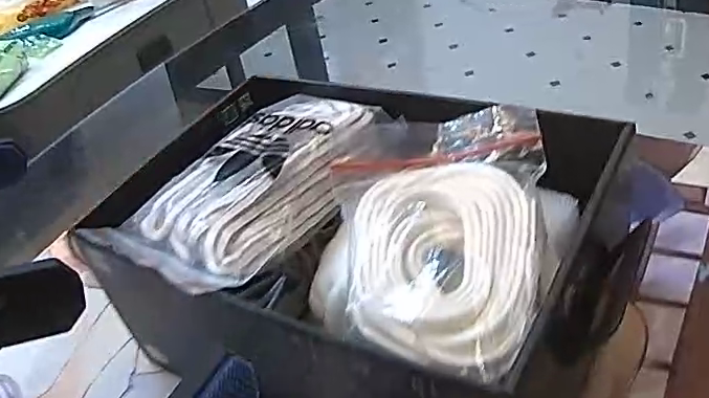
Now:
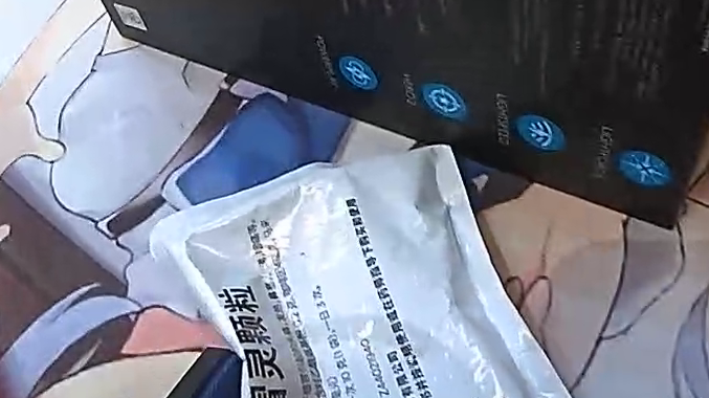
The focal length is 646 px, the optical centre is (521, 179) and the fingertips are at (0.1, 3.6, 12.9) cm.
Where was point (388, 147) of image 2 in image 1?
out of view
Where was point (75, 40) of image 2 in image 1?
[113, 355]
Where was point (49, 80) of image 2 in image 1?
[96, 386]
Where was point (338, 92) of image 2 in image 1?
out of view
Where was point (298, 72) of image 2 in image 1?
out of view
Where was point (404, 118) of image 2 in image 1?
out of view
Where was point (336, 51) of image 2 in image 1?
out of view
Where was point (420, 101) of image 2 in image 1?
out of view
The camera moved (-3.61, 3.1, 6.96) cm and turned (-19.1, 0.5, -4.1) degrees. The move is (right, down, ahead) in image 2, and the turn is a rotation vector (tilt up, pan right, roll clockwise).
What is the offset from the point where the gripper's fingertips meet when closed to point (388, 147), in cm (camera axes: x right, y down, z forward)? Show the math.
Match in image 1: out of view, so can't triangulate
Depth by eye ≈ 14.8 cm
Right of the camera = (x − centre x) × depth ÷ focal length = (388 − 521) × 14.8 ÷ 646 = -3.0 cm
Down from the camera = (y − centre y) × depth ÷ focal length = (147 − 179) × 14.8 ÷ 646 = -0.7 cm
Offset = (right, down, depth) − fingertips = (-3.0, -0.7, 14.8) − (0.1, 3.6, 12.9) = (-3.1, -4.3, 1.9) cm
Between the fingers? no
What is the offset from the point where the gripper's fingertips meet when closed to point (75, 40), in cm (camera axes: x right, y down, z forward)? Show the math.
Match in image 1: (113, 355)
Lens distortion: too large to triangulate
Depth by eye ≈ 17.4 cm
Right of the camera ≈ -14.9 cm
Down from the camera ≈ -4.7 cm
Offset = (right, down, depth) − fingertips = (-14.9, -4.7, 17.4) − (0.1, 3.6, 12.9) = (-15.0, -8.3, 4.5) cm
Between the fingers? no
